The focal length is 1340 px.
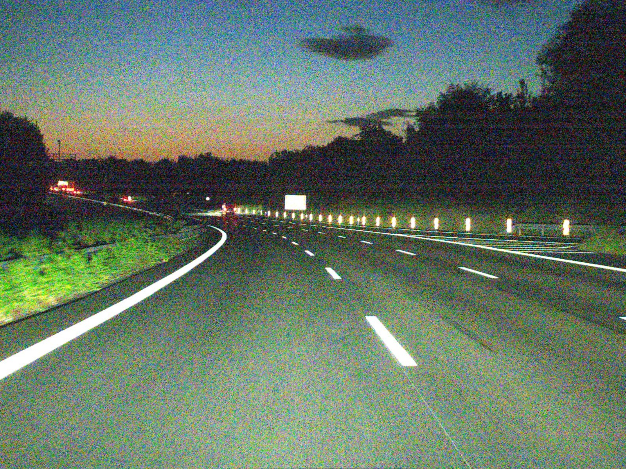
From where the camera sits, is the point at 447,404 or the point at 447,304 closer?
the point at 447,404

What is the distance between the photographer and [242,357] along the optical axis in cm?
1392

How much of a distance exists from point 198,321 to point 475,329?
3982mm

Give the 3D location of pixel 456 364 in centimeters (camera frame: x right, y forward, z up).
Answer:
(145, 1351, -131)

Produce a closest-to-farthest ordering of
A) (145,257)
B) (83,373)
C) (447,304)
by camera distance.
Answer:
(83,373), (447,304), (145,257)

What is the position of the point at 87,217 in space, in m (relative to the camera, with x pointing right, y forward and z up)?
(-7.34, 43.58, 0.54)

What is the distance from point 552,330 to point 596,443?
8607 mm

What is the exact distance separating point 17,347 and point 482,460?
8.02 meters

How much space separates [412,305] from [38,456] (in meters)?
13.9

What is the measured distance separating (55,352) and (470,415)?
19.0 ft

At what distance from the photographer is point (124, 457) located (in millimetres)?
8410

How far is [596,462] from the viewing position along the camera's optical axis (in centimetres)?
823

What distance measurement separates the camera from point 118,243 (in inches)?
1482

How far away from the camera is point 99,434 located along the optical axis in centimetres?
920

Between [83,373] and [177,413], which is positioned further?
[83,373]

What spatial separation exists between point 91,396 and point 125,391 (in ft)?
1.27

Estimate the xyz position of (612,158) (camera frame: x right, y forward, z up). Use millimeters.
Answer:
(16474, 73471, 4140)

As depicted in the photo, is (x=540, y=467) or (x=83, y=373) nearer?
(x=540, y=467)

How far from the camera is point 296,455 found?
8.43 m

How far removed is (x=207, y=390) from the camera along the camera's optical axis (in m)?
11.5

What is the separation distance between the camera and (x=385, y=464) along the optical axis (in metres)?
8.14

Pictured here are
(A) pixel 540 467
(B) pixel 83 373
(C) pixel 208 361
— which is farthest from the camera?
(C) pixel 208 361

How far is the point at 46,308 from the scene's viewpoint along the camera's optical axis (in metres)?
21.8
